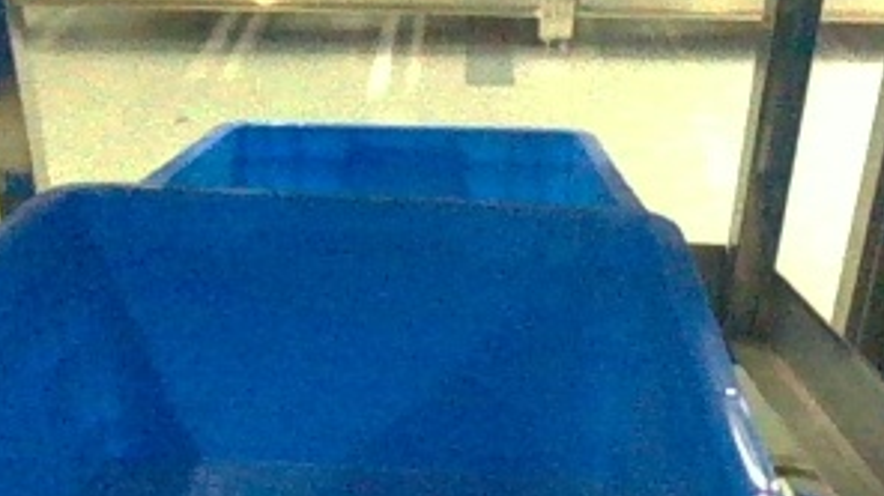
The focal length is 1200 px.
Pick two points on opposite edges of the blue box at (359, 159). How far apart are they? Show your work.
True size ≈ 33.5 cm
Edge pixels: (181, 153), (617, 170)
Size in the image = √((617 - 181)² + (170 - 153)²) = 436 px
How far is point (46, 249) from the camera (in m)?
0.596
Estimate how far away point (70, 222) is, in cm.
62.0
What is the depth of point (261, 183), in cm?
105.2
